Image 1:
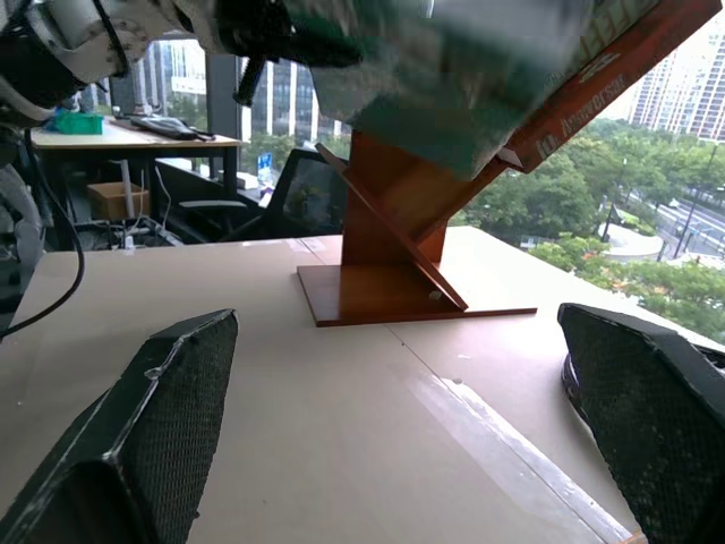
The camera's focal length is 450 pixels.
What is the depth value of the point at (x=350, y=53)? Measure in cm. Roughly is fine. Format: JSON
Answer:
{"value_cm": 32}
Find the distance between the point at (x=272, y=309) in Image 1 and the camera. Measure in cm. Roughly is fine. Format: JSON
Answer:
{"value_cm": 52}
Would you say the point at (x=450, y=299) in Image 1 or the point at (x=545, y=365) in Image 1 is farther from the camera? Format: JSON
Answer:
{"value": "point at (x=450, y=299) in Image 1"}
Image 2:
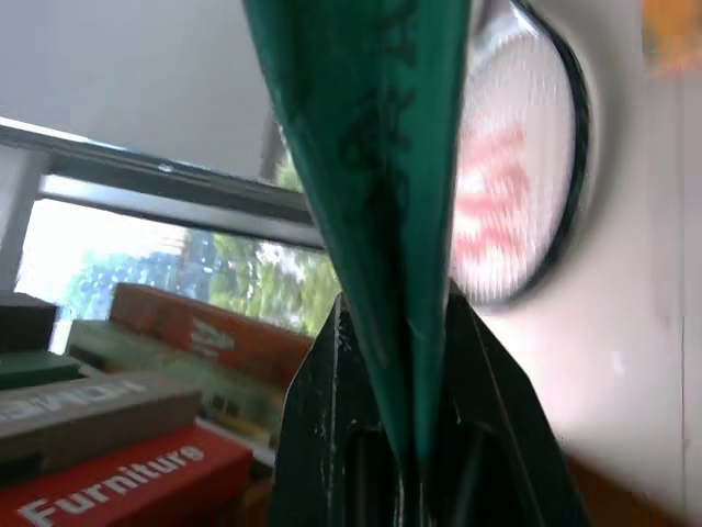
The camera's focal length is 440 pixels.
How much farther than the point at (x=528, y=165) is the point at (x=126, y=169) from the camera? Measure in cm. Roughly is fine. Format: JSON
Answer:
{"value_cm": 36}
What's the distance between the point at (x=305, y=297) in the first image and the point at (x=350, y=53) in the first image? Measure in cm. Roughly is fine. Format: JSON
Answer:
{"value_cm": 31}
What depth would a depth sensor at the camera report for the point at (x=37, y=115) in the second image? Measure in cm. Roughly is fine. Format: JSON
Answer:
{"value_cm": 72}
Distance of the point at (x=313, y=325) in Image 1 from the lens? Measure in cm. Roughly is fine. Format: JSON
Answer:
{"value_cm": 49}
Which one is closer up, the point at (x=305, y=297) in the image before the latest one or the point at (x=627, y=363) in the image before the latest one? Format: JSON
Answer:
{"value": "point at (x=627, y=363) in the image before the latest one"}
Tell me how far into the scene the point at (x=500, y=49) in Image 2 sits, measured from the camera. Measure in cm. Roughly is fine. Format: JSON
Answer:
{"value_cm": 45}
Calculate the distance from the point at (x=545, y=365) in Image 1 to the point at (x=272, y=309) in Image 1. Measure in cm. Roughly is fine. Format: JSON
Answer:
{"value_cm": 30}
